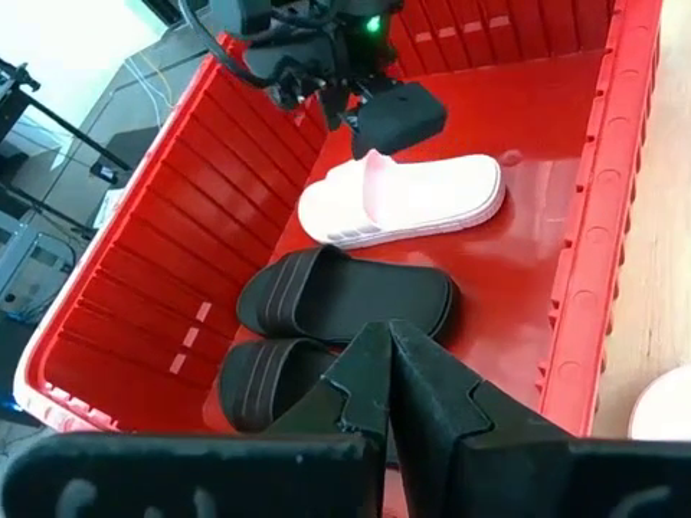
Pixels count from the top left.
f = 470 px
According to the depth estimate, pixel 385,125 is 0.34 m from the camera.
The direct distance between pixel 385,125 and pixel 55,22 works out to 4.82 m.
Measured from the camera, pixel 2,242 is 2.59 m away.
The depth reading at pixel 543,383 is 0.20 m.
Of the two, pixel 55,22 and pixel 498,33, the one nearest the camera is pixel 498,33.
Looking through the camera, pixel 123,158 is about 3.40 m away.
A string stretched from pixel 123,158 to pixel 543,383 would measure 3.72 m.
